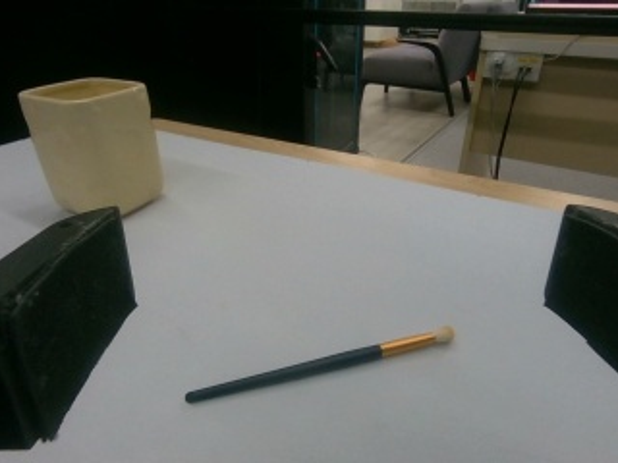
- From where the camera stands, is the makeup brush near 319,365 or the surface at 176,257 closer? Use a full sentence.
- Out of the makeup brush near 319,365 and the surface at 176,257, closest to the camera is the makeup brush near 319,365.
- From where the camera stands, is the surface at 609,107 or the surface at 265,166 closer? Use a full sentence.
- Out of the surface at 609,107 and the surface at 265,166, closest to the camera is the surface at 265,166.
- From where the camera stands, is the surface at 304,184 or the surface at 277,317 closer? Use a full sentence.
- Out of the surface at 304,184 and the surface at 277,317, closest to the camera is the surface at 277,317.
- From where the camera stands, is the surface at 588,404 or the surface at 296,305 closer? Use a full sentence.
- Out of the surface at 588,404 and the surface at 296,305, closest to the camera is the surface at 588,404.
